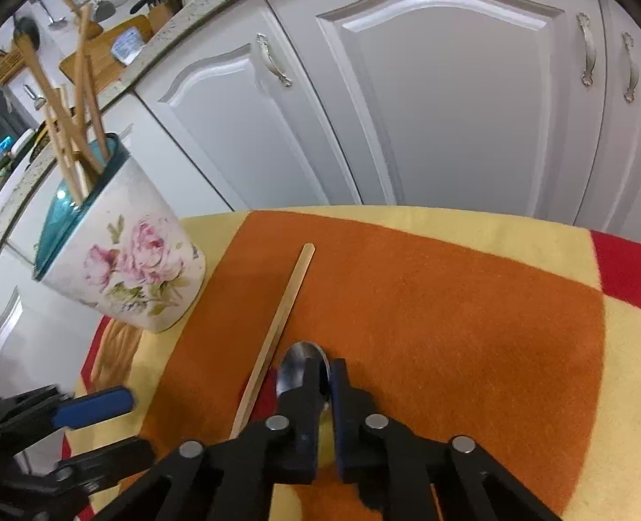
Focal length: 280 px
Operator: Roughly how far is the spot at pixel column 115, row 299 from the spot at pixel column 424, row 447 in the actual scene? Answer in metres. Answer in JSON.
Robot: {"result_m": 0.195}
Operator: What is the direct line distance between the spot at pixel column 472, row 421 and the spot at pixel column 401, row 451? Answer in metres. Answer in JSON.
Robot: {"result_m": 0.054}
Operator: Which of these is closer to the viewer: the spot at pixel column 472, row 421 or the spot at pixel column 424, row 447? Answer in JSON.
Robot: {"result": "spot at pixel column 424, row 447"}
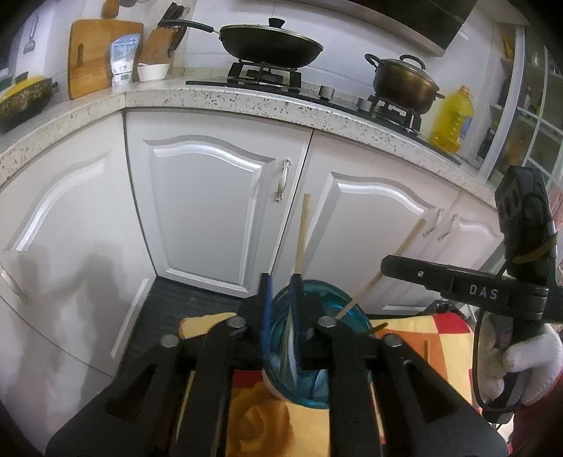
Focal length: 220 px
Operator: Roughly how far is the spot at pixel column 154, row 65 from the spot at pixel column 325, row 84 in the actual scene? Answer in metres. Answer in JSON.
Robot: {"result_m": 0.691}
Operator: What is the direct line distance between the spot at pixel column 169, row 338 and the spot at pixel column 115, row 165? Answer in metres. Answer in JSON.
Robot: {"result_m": 0.547}
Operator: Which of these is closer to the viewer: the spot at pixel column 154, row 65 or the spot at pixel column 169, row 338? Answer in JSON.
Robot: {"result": "spot at pixel column 169, row 338"}
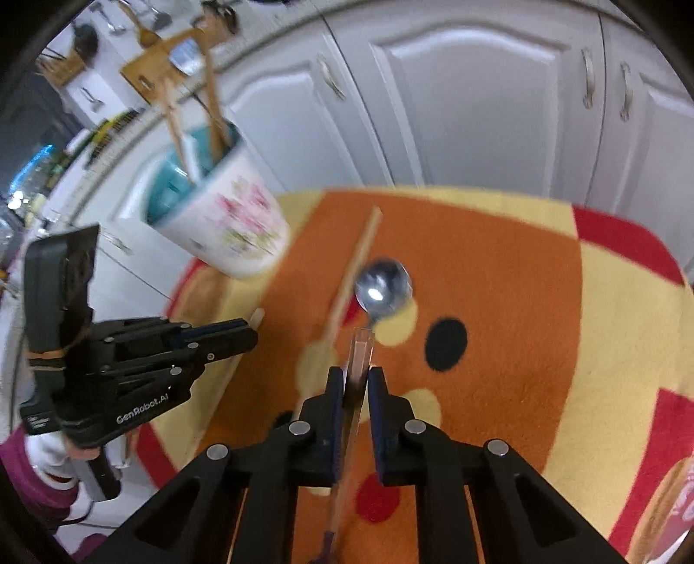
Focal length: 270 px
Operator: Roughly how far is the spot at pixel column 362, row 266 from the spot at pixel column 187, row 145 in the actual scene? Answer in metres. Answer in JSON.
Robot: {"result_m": 0.225}
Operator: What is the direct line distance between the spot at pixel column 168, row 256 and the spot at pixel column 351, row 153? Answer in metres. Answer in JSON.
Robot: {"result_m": 0.537}
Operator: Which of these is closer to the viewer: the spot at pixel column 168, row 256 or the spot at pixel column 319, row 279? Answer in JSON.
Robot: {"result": "spot at pixel column 319, row 279"}
